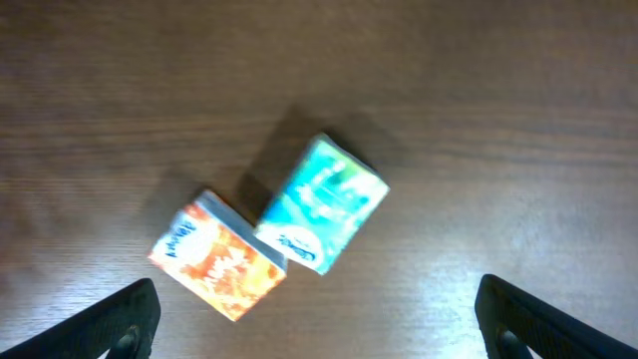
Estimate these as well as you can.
<question>How far is the orange pack located at (209, 252) displaced sideways from the gripper fingers?</question>
<answer>6.7 cm left.</answer>
<question>how far is the orange pack located at (209, 252) in front of gripper along the direction its pointing</question>
<answer>8.9 cm.</answer>
